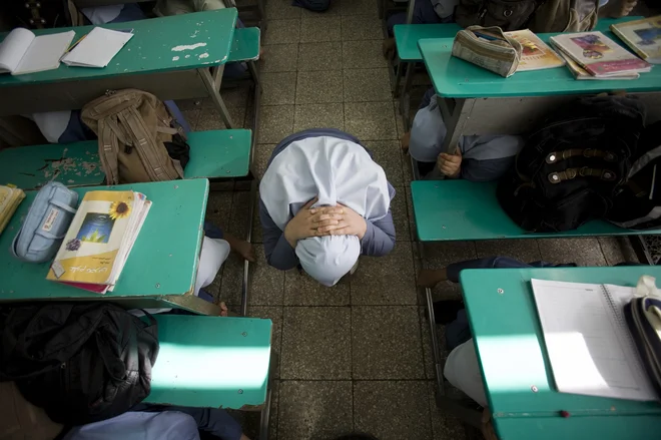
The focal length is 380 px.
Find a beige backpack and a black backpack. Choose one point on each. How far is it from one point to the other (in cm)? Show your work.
Beige backpack: pixel (132, 136), depth ~ 129.0 cm
Black backpack: pixel (573, 164), depth ~ 110.3 cm
Offset in the image plane ~ 138.8 cm
Depth offset = 129.0 - 110.3 = 18.7 cm
Distance = sqrt(offset in the image plane**2 + depth offset**2) = sqrt(138.8**2 + 18.7**2) = 140.1 cm
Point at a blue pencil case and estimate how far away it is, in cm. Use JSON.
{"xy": [45, 224], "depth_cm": 94.9}
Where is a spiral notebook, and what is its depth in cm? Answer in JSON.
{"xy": [591, 340], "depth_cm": 85.1}
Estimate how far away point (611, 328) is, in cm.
85.9
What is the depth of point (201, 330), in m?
1.120
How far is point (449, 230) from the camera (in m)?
1.279
